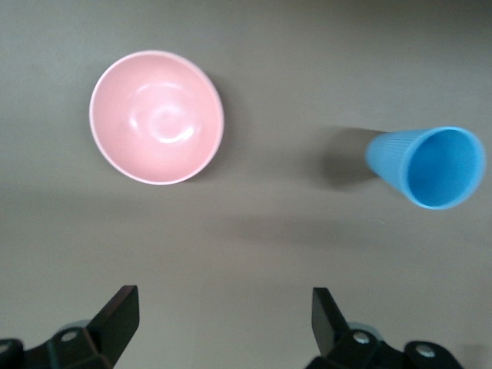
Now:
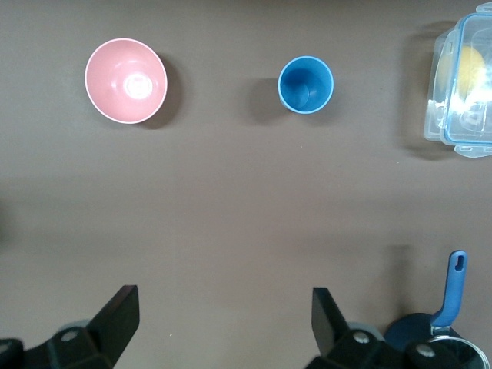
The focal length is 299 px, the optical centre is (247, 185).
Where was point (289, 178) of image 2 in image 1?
[359, 260]
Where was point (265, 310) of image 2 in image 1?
out of view
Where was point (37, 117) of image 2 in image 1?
[5, 147]
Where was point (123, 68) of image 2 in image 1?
[150, 92]
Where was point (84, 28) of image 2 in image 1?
[91, 19]
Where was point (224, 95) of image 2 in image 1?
[293, 145]
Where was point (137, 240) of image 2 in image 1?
[146, 323]
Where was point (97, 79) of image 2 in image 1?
[109, 108]
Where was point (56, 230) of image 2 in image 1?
[28, 305]
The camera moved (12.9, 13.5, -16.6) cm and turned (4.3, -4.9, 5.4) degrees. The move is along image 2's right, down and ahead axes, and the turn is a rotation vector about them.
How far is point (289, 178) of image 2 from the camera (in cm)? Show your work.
Match in image 1: (359, 260)
Lens distortion: small
With the camera's turn undone = (359, 260) rotated by (-4.3, 4.9, -5.4) degrees = (400, 275)
Parallax in x = 400 - 289 = 111 px
Pixels from centre = 400 - 247 = 153 px
Depth = (focal length · move right - pixels from centre · move ahead) / parallax = (299 · 12.9 - 153 · (-16.6)) / 111 = (3857.1 - (-2539.8)) / 111 = 6396.9 / 111 = 57.6 cm
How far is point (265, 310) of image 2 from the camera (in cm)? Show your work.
Match in image 1: out of view, so can't triangulate
Depth by eye ≈ 61.6 cm
